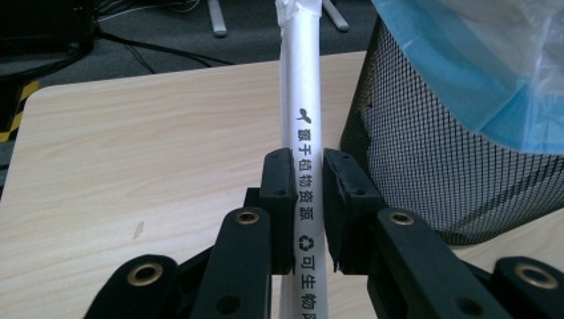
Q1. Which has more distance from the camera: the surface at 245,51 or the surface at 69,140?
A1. the surface at 245,51

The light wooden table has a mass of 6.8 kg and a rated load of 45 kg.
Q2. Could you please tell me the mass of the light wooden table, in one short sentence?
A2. The light wooden table has a mass of 6.8 kg.

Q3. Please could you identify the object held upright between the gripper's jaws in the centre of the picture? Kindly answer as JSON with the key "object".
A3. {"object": "paper-wrapped straw"}

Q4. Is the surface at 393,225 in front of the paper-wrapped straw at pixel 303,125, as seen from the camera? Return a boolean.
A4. true

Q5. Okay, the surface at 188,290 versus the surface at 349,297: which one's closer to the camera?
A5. the surface at 188,290

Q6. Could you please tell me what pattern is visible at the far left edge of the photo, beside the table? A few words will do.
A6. Yellow and black diagonal stripes

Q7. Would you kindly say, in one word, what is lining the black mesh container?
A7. Bag

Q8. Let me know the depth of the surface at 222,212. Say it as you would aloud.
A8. two hundred seventy-two millimetres

